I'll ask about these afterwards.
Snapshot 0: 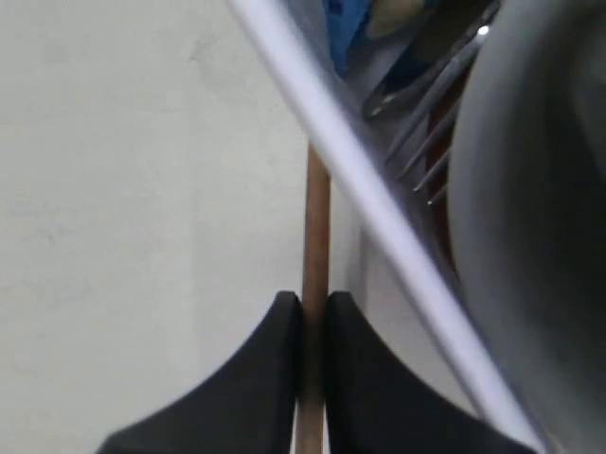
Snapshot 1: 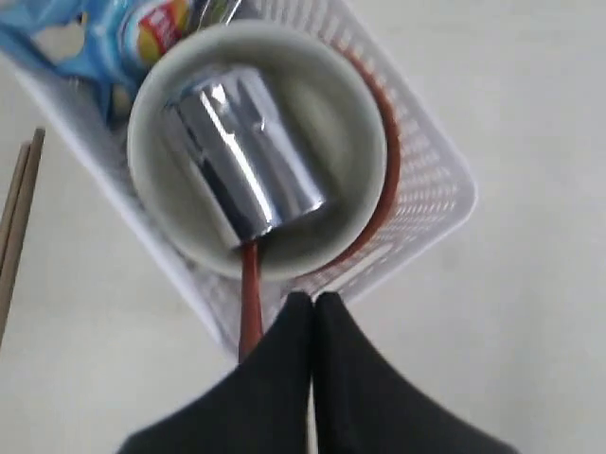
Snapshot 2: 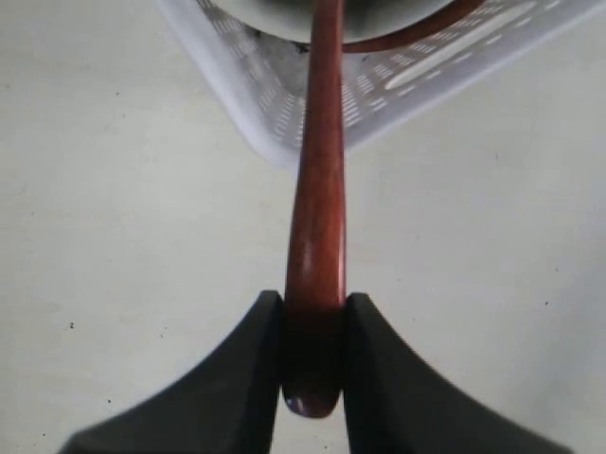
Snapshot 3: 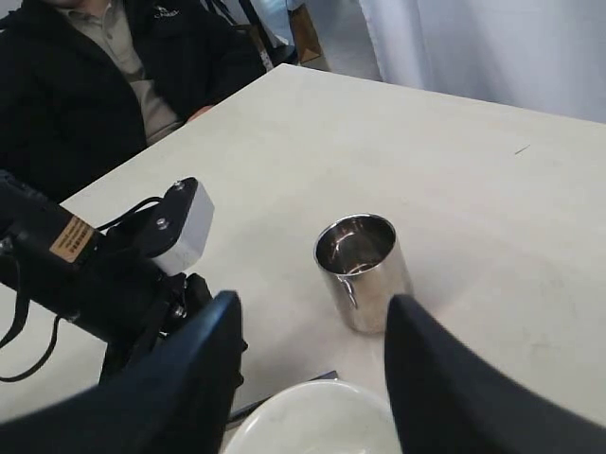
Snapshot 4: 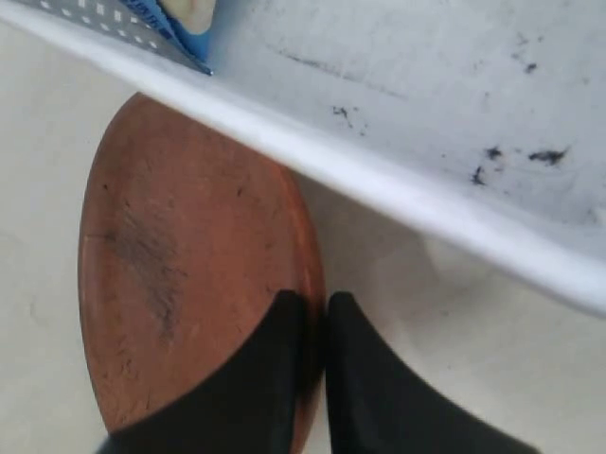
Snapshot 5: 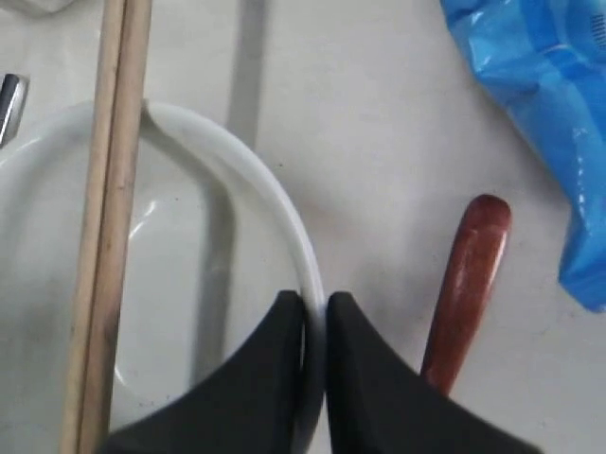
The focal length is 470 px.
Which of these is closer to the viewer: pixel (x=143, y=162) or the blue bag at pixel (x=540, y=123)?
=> blue bag at pixel (x=540, y=123)
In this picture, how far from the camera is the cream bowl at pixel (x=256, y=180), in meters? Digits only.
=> 0.131
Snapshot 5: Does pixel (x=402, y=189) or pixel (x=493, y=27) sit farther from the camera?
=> pixel (x=402, y=189)
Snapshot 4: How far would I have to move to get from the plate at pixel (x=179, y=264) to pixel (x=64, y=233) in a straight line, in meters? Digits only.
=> 0.103
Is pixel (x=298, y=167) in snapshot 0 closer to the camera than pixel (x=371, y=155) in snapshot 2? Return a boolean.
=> true
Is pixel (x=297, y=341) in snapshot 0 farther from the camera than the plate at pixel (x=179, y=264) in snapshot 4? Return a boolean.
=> false
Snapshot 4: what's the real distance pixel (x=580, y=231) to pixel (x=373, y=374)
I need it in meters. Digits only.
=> 0.090
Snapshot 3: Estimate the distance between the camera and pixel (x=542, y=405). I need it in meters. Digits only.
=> 0.070
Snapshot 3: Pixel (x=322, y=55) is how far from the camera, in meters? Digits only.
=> 2.742
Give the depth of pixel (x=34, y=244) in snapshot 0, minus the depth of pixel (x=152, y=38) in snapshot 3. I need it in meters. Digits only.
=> -0.890
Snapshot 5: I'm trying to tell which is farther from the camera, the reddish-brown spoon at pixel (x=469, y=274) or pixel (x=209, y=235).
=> pixel (x=209, y=235)
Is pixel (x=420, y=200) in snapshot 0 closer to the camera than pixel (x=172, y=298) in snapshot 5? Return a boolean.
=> true
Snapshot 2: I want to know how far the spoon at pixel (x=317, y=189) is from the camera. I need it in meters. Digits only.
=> 0.108
